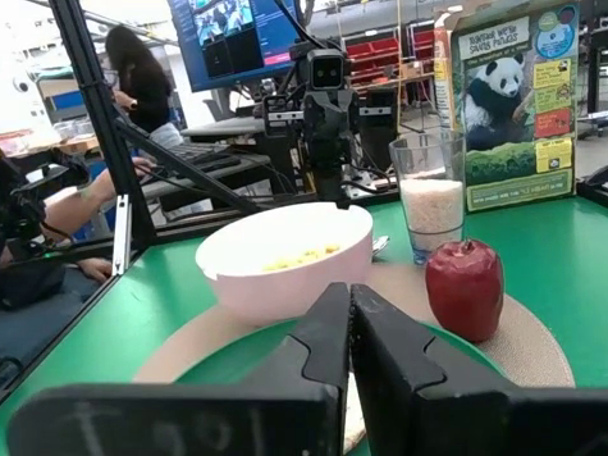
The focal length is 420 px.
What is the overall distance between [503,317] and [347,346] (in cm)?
35.1

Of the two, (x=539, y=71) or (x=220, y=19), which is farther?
(x=220, y=19)

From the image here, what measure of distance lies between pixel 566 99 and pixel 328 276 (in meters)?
0.445

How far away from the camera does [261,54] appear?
130.2cm

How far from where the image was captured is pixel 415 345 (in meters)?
0.070

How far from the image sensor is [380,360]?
0.074 m

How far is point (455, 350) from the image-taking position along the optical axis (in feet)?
0.226

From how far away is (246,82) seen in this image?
4.642 ft

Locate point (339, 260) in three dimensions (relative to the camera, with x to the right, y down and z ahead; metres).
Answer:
(0.032, 0.029, 0.363)

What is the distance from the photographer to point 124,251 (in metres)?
0.729

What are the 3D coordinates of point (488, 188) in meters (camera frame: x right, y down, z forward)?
(0.275, -0.058, 0.612)

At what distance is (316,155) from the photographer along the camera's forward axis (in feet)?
2.354

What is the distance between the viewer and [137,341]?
476 mm

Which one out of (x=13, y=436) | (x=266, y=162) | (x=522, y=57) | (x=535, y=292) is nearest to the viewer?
(x=13, y=436)

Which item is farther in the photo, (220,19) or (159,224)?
(220,19)

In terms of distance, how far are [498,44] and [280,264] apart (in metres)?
0.402

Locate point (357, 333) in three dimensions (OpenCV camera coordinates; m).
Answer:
(0.012, 0.023, 0.090)

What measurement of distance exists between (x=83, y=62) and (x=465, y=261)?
63.7cm

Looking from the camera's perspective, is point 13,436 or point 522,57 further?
point 522,57

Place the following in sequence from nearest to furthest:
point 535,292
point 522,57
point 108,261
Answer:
1. point 535,292
2. point 522,57
3. point 108,261

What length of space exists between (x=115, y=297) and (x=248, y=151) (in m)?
0.771

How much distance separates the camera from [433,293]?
348 mm

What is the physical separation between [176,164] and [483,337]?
613 mm
